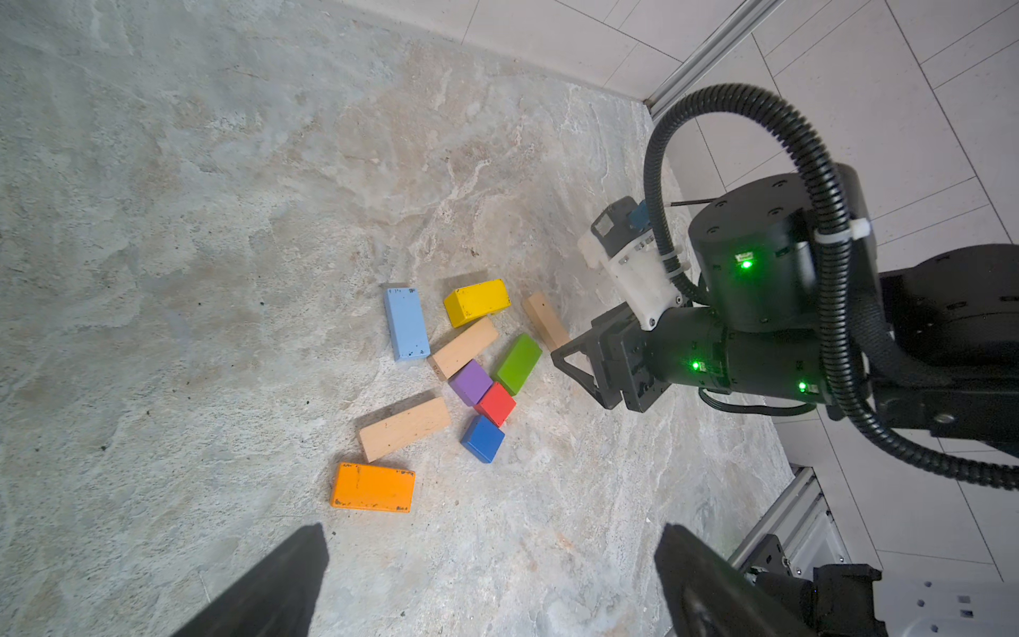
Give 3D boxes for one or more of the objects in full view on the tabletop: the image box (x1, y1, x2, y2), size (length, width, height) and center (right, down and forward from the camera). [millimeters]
1. yellow block: [444, 279, 511, 328], [59, 30, 28], [-34, -12, 359] mm

